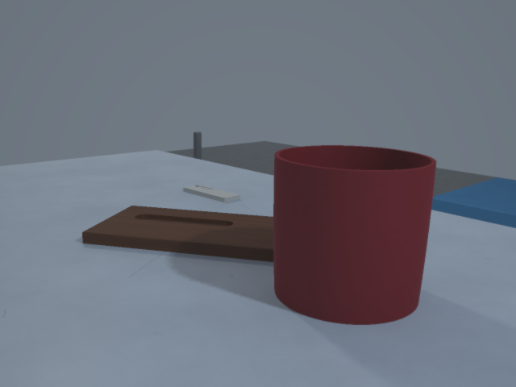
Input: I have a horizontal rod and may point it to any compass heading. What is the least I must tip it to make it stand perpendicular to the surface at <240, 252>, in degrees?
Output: about 0°
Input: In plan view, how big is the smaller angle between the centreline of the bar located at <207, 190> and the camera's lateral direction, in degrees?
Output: about 44°
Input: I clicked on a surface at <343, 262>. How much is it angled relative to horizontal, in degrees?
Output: about 88°
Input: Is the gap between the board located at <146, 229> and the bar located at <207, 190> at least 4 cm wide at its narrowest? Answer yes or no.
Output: yes
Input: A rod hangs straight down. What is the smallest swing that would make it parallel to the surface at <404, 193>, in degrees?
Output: about 0°
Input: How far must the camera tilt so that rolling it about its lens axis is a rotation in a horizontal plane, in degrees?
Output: about 77°
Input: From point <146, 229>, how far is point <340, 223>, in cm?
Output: about 17 cm
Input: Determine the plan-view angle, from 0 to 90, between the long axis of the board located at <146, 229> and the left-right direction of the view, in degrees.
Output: about 13°
